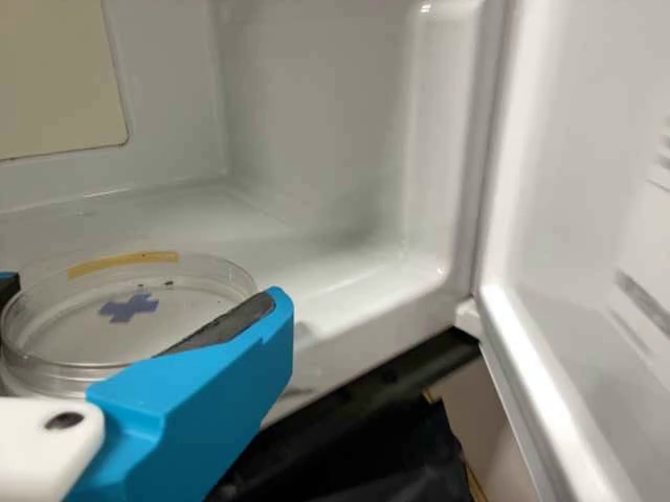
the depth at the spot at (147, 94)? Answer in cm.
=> From the lens, the spot at (147, 94) is about 35.6 cm away.
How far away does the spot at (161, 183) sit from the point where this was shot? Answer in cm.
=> The estimated depth of the spot at (161, 183) from the camera is 38.8 cm.
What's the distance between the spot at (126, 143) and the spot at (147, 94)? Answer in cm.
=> The distance separating the spot at (126, 143) and the spot at (147, 94) is roughly 4.1 cm.
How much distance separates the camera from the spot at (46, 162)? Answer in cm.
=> The camera depth at the spot at (46, 162) is 34.5 cm.
